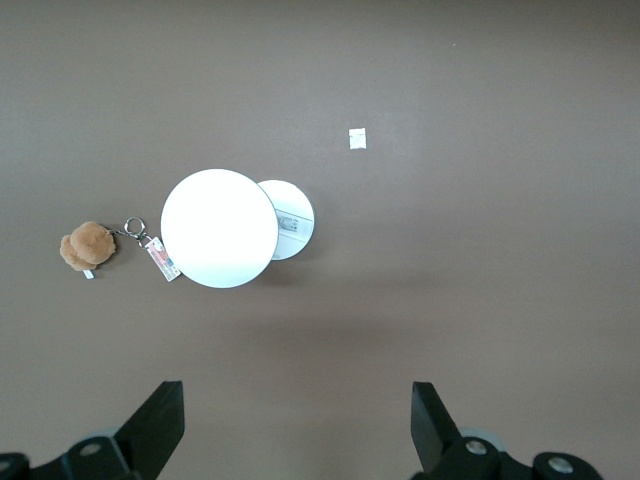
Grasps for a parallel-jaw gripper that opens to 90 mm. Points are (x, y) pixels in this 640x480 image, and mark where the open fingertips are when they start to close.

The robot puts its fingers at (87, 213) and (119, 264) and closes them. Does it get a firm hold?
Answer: Yes

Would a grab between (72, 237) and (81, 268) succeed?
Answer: No

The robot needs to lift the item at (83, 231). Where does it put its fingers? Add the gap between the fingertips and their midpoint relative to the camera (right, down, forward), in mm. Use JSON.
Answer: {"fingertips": [[72, 227], [106, 267]], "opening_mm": 78, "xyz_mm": [-358, 5, 591]}

